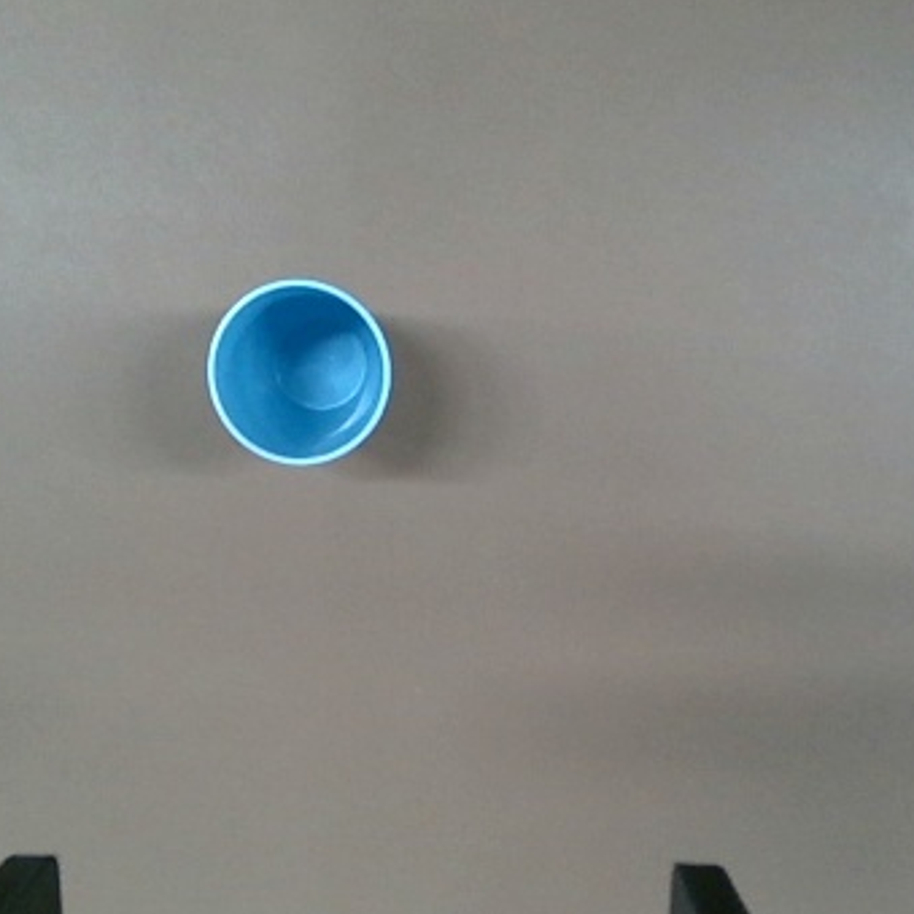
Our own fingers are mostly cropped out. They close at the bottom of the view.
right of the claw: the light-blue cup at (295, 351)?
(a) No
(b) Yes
(a) No
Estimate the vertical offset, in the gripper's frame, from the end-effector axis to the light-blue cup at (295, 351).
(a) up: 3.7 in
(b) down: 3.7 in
(a) up: 3.7 in
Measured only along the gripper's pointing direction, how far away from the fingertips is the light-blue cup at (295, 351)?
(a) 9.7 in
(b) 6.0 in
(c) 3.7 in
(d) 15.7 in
(d) 15.7 in
